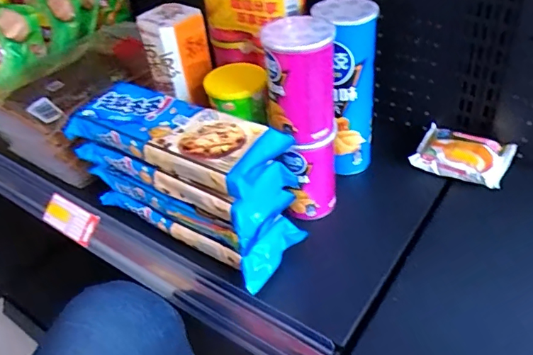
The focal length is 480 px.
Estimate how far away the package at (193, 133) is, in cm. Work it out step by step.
Opposite edges: (63, 129), (294, 142)
Actual size ≈ 23.4 cm
Size in the image = sqrt((294 - 63)^2 + (142 - 129)^2) = 231 px
Depth = focal length * actual size / size in the image = 480 * 23.4 / 231 = 48.6 cm
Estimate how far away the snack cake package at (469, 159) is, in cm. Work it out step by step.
Opposite edges: (418, 144), (508, 168)
Actual size ≈ 11.8 cm
Size in the image = sqrt((508 - 418)^2 + (168 - 144)^2) = 93 px
Depth = focal length * actual size / size in the image = 480 * 11.8 / 93 = 60.9 cm
